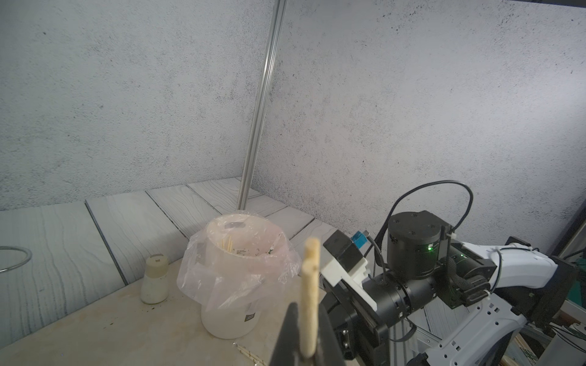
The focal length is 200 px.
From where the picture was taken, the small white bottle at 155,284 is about 0.512 metres away.
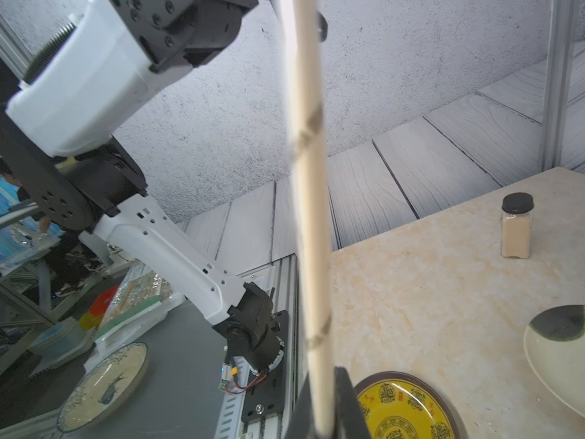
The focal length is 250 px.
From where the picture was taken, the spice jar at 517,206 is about 0.399 metres away.
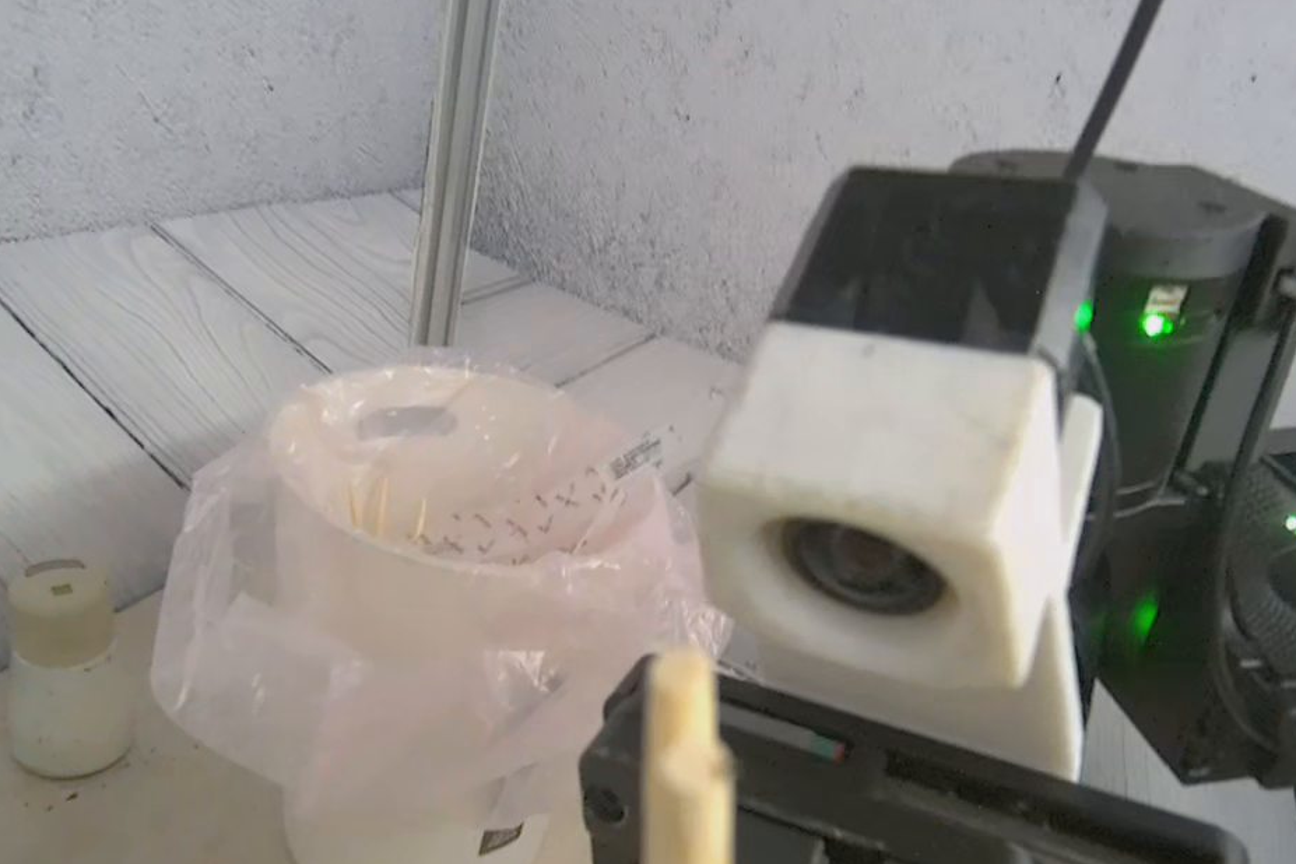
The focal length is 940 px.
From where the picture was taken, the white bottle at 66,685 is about 0.511 metres away.
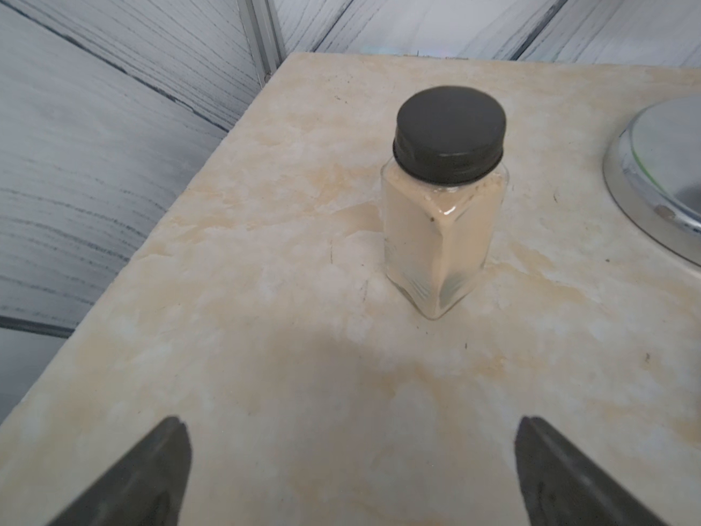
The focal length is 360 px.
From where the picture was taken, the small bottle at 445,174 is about 0.132 metres away.
